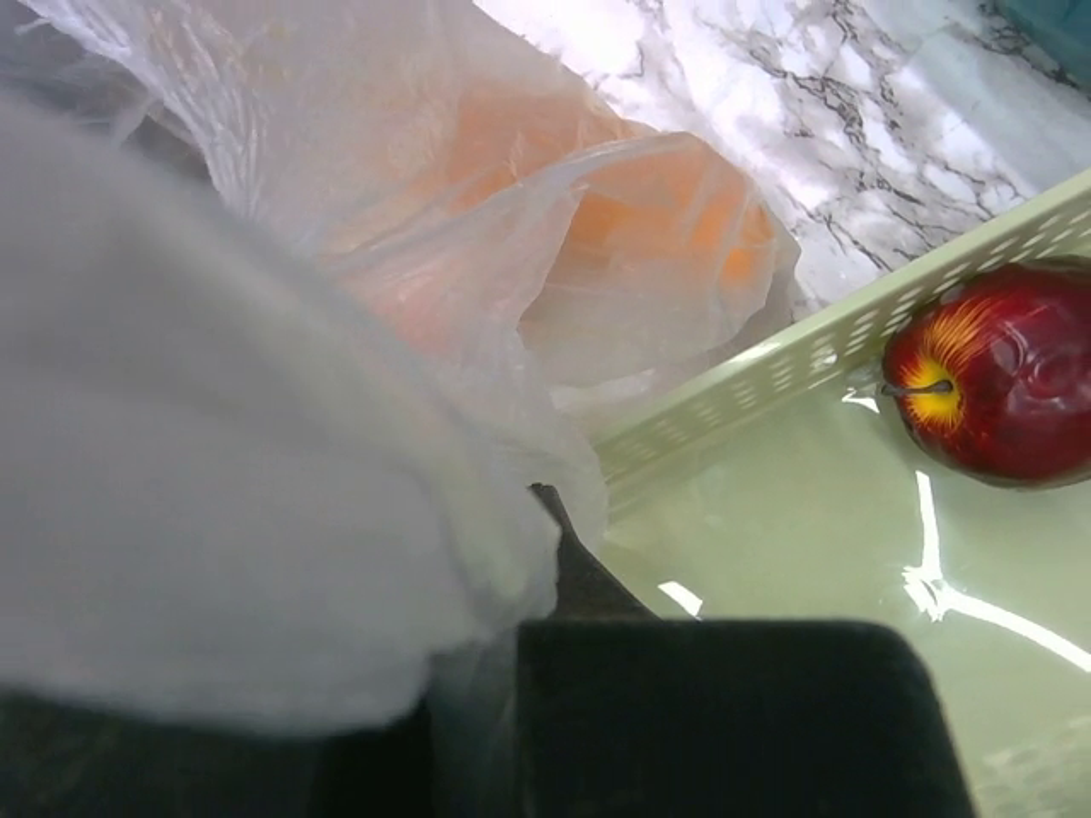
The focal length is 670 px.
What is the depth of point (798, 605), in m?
0.28
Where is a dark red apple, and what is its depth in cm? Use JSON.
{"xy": [986, 374], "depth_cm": 20.1}
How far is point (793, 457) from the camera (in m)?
0.28
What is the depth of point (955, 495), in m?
0.26
